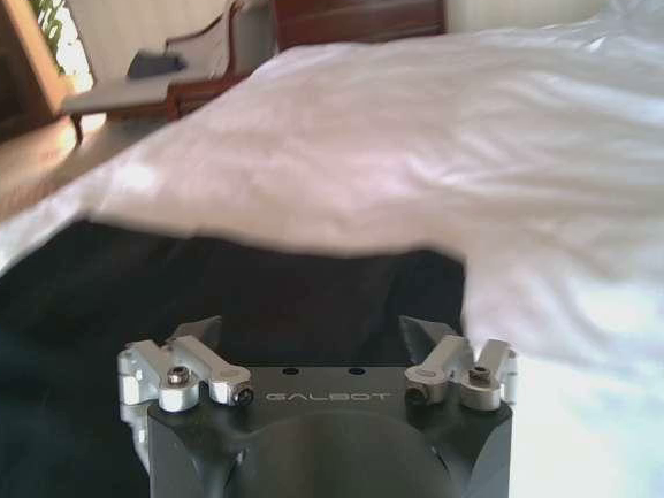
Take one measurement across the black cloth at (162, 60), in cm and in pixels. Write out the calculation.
Physical span ≈ 43.7 cm
Opposite edges: (129, 66), (181, 57)
Apparent span = √((181 - 129)² + (66 - 57)²) = 53 px
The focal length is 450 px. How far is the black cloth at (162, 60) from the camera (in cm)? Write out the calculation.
Depth = focal length × physical span / apparent span = 450 × 43.7 / 53 = 371.0 cm
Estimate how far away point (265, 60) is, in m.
3.401
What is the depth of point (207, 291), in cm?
41.5
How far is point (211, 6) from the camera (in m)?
3.622
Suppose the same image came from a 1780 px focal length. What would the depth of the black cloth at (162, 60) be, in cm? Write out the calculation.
Depth = focal length × physical span / apparent span = 1780 × 43.7 / 53 = 1467.7 cm
